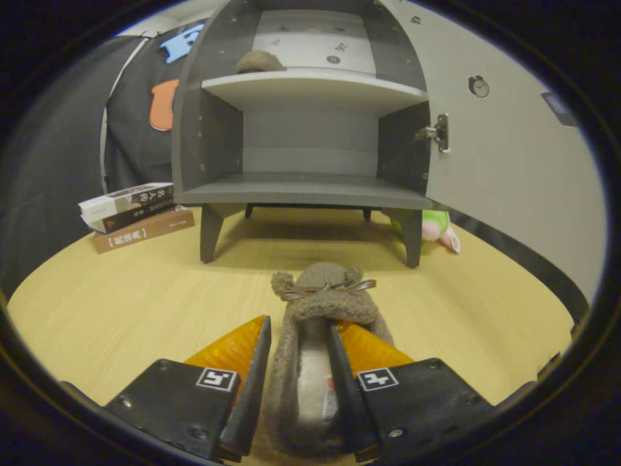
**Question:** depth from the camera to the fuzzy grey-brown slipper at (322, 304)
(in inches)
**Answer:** 5.2 in.

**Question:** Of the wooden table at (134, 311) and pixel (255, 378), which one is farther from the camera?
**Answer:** The wooden table at (134, 311).

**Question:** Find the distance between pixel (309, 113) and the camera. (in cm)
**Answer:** 46.3 cm.

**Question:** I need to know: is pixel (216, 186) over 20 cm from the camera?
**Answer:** Yes.

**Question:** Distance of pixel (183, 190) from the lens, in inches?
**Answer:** 10.0 in.

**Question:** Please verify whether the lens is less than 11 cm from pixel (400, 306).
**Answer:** No.

